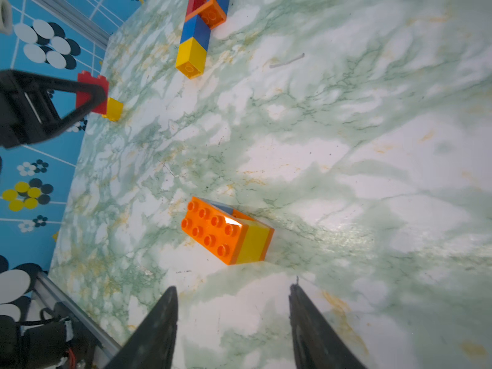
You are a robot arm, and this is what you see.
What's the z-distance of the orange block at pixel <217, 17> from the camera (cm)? 31.6
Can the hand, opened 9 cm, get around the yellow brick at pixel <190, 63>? yes
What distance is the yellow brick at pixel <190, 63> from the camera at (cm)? 30.7
